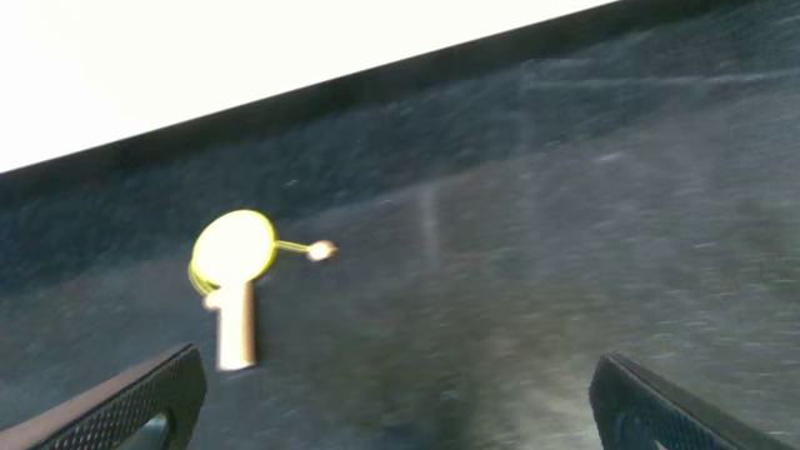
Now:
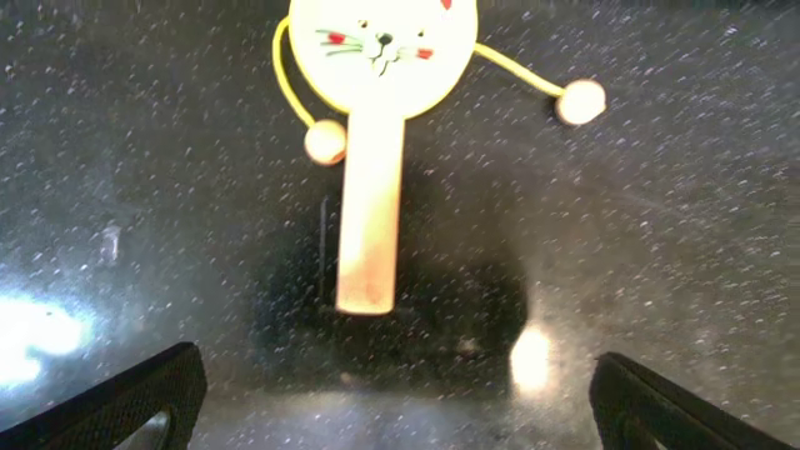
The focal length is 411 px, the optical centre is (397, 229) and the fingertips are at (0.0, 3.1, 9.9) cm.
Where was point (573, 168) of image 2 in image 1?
[331, 278]
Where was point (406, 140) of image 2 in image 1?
[254, 289]
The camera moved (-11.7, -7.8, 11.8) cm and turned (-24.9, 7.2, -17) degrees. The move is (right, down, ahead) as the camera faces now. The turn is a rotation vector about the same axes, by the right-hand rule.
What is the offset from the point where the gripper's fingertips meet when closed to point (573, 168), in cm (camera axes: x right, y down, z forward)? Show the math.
Match in image 1: (331, 278)
Lens distortion: small
Corrected for the turn = (331, 278) rotated by (24.9, -7.2, 17) degrees = (287, 63)
Disparity in x = 287 - 573 = -286 px
Pixels from centre = 287 - 397 = -110 px
Depth = (focal length * move right - pixels from centre * move ahead) / disparity = (411 * (-11.7) - (-110) * 11.8) / (-286) = (-4808.7 - (-1298)) / (-286) = -3510.7 / (-286) = 12.3 cm
Right of the camera = (x - centre x) * depth / focal length = (573 - 397) * 12.3 / 411 = 5.3 cm
Down from the camera = (y - centre y) * depth / focal length = (168 - 229) * 12.3 / 411 = -1.8 cm
From the fingertips = (right, down, depth) - fingertips = (5.3, -1.8, 12.3) - (0.0, 3.1, 9.9) = (5.3, -4.9, 2.4) cm
Between the fingers? no
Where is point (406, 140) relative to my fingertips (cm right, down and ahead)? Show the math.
Match in image 1: (254, 289)
Lens distortion: small
Corrected for the turn = (254, 289) rotated by (24.9, -7.2, 17) degrees = (198, 48)
Disparity in x = 198 - 406 = -208 px
Pixels from centre = 198 - 397 = -199 px
Depth = (focal length * move right - pixels from centre * move ahead) / disparity = (411 * (-11.7) - (-199) * 11.8) / (-208) = (-4808.7 - (-2348.2)) / (-208) = -2460.5 / (-208) = 11.8 cm
Right of the camera = (x - centre x) * depth / focal length = (406 - 397) * 11.8 / 411 = 0.3 cm
Down from the camera = (y - centre y) * depth / focal length = (140 - 229) * 11.8 / 411 = -2.6 cm
From the fingertips = (right, down, depth) - fingertips = (0.3, -2.6, 11.8) - (0.0, 3.1, 9.9) = (0.3, -5.7, 1.9) cm
Between the fingers? no
